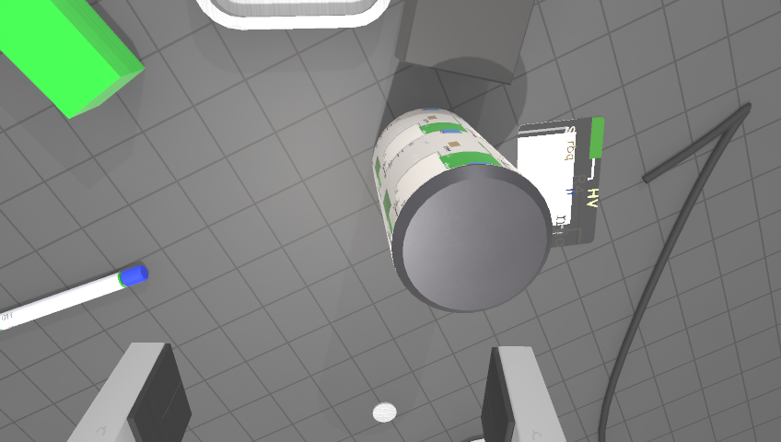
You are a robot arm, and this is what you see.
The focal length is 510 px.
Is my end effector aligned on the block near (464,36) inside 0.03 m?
no

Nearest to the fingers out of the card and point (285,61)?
point (285,61)

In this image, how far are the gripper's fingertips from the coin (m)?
0.315

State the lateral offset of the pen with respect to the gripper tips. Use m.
0.186 left

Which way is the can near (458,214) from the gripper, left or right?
right

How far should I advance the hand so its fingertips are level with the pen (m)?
0.178

